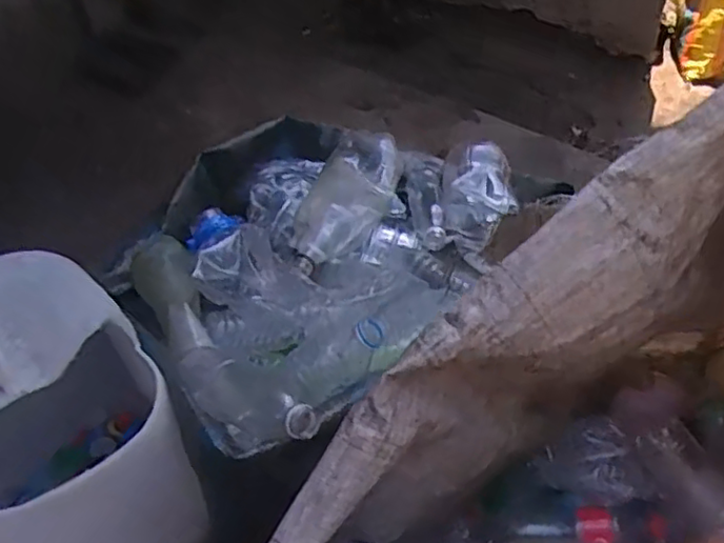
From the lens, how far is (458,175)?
1030 millimetres

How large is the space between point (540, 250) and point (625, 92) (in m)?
1.832

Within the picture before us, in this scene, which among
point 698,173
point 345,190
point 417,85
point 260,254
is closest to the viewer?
point 698,173

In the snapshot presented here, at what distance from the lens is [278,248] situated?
3.340 feet

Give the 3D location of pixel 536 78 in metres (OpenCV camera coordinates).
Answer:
(0.531, -0.588, 2.096)

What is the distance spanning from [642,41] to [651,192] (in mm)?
1739

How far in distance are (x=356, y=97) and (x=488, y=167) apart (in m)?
0.689

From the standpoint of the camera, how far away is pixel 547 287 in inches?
22.28

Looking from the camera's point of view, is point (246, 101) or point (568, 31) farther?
point (568, 31)

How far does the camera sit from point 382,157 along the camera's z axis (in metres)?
1.010

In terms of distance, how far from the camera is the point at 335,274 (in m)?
0.952

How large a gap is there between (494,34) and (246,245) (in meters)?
1.476

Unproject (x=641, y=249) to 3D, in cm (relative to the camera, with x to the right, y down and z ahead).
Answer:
(23.8, -1.8, 58.1)

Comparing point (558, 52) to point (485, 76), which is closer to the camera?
point (485, 76)

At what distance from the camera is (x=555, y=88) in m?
2.118

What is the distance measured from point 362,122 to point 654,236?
102.7 cm

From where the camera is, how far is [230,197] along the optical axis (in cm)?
106.6

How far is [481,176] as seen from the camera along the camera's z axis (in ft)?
3.338

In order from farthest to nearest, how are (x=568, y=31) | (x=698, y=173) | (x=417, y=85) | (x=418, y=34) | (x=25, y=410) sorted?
(x=568, y=31)
(x=418, y=34)
(x=417, y=85)
(x=25, y=410)
(x=698, y=173)

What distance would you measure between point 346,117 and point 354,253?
25.76 inches

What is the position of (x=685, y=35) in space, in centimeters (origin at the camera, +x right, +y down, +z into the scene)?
(99.5, -72.7, 209.5)

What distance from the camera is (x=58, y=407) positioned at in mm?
687
